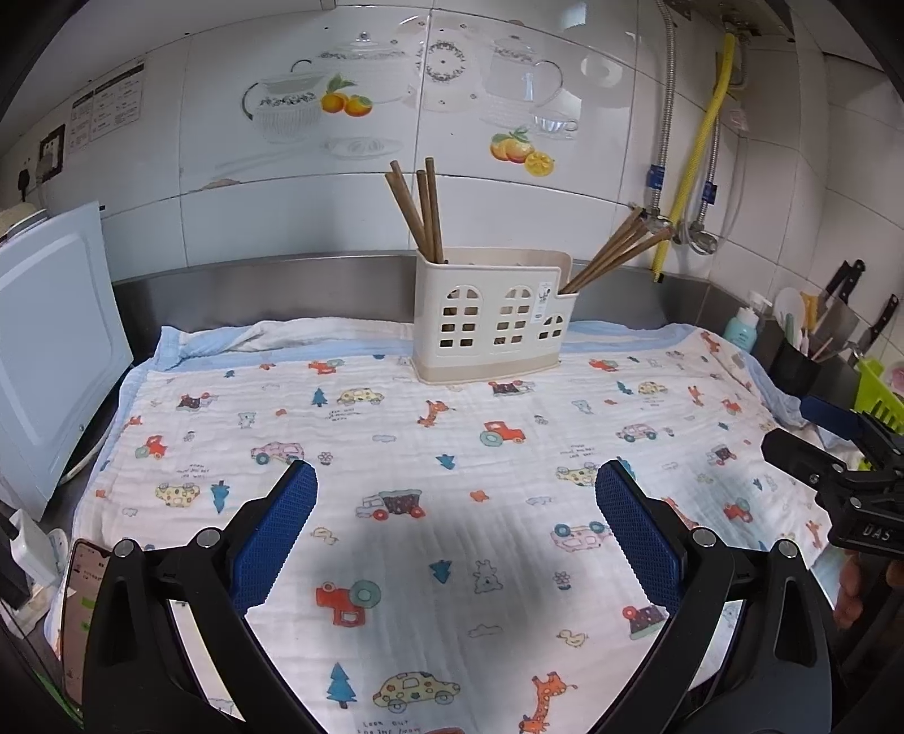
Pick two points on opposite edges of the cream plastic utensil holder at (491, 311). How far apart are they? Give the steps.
Real size ≈ 15.6 cm
Edges: (494, 248), (494, 379)
Size in the image = 379 − 248 = 131 px
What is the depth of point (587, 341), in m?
0.527
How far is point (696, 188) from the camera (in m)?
0.471
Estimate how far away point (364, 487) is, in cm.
26.9
